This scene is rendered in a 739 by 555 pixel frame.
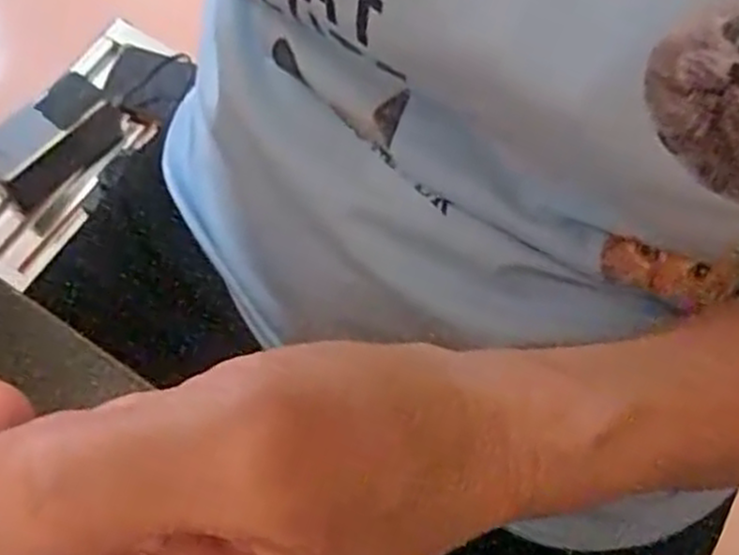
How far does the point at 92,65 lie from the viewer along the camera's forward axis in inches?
32.84

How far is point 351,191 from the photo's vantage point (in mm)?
264

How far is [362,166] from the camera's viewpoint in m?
0.263

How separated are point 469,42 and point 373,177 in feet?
0.232

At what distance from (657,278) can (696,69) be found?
0.087 m

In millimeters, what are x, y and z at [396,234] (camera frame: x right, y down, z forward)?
(9, -12, 260)

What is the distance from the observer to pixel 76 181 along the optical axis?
76.0 cm

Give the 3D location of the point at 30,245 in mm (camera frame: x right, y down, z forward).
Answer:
(-328, -23, 736)

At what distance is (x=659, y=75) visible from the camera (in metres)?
0.170

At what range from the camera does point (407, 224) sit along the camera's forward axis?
25.8 centimetres

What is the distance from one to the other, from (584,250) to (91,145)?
65.9 centimetres

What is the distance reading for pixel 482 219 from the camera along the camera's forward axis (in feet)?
0.823

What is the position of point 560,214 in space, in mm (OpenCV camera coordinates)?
(61, -18, 243)

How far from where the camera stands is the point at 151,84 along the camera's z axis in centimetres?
77.4

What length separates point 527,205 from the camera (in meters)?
0.245
